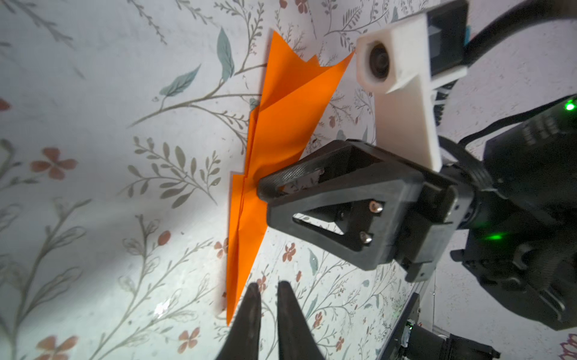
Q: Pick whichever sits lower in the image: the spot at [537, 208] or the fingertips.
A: the fingertips
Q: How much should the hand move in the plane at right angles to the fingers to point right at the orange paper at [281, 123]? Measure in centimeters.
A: 0.9 right; 5.5 up
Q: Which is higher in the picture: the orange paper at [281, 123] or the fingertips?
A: the orange paper at [281, 123]
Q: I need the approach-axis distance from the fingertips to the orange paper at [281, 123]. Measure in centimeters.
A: 8.7
